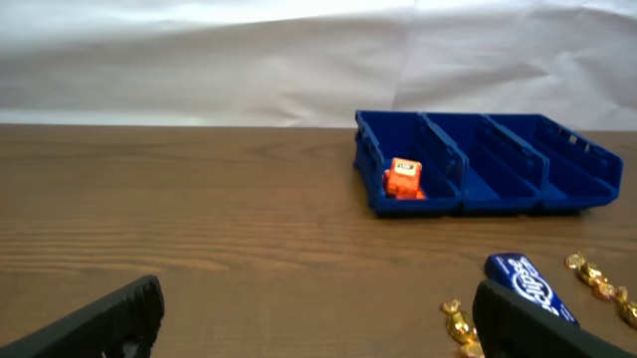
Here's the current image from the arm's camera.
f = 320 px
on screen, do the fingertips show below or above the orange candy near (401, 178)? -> below
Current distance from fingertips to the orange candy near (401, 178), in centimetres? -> ~31.5 centimetres
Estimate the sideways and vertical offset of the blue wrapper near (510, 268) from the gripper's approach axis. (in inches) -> right 6.9 inches, down 5.3 inches
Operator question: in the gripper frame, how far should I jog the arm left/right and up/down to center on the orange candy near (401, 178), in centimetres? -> right 9.0 centimetres, down 9.9 centimetres
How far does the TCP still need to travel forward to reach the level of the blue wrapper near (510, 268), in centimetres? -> ~17.2 centimetres
